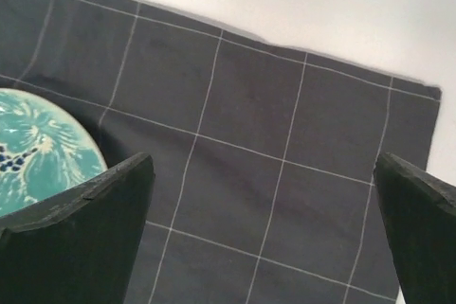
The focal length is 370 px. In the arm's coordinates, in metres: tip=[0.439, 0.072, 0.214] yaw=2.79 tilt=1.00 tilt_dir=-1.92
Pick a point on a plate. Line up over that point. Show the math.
Plate: at (27, 151)
Where the gripper would land: (264, 158)
Offset right in the picture ~ -0.218 m
Offset up in the picture ~ 0.005 m
Picture right, in the arm's axes = (cos(yaw), sin(yaw)) = (cos(2.79), sin(2.79)) = (-0.939, 0.344)
Picture up, in the arm's axes = (-sin(yaw), cos(yaw)) = (-0.344, -0.939)
Move = offset right * picture right + offset up * picture up = -0.218 * (-0.939, 0.344) + 0.005 * (-0.344, -0.939) = (0.203, -0.080) m
Goal = tip + move = (0.439, 0.072) + (0.203, -0.080) = (0.642, -0.008) m
Distance to move = sqrt(0.203**2 + (-0.080)**2) = 0.218 m
Already lined up (within 0.02 m)? 0.218 >= 0.02, so no
